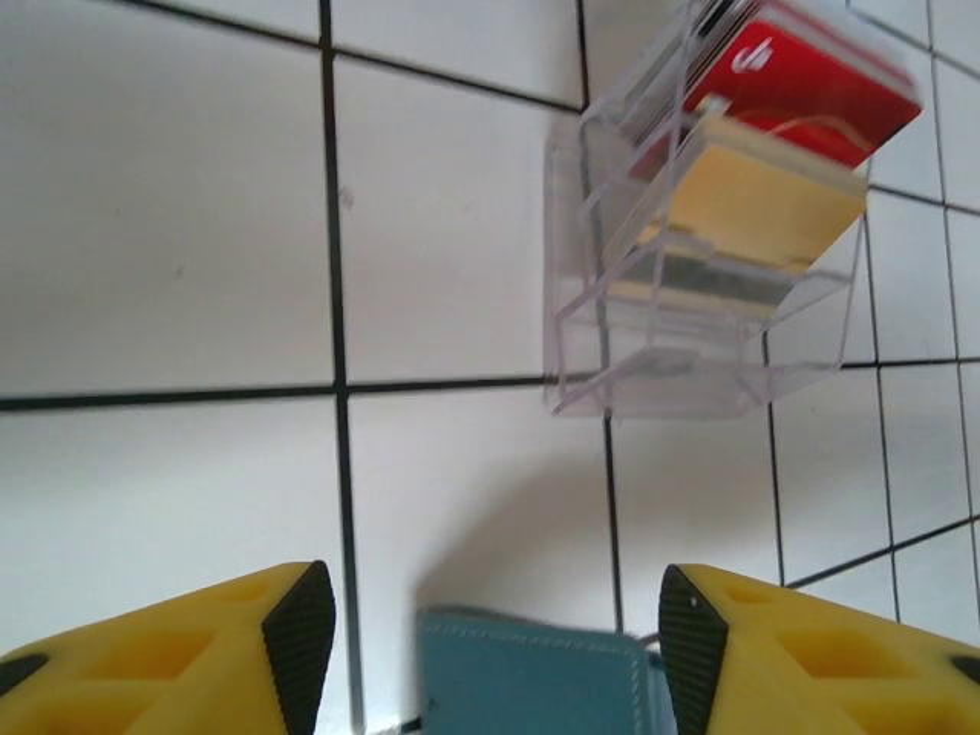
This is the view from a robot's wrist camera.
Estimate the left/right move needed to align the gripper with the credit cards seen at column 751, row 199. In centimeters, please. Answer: right 8.1 cm
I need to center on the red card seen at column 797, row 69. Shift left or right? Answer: right
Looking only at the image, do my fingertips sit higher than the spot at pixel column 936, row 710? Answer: yes
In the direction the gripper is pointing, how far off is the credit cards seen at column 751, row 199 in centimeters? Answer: approx. 12.5 cm
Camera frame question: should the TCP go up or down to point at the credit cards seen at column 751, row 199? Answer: up
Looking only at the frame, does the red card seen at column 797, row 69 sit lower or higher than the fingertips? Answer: higher
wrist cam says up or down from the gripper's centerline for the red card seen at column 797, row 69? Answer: up
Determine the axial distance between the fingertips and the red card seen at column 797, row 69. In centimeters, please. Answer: approx. 12.3 cm
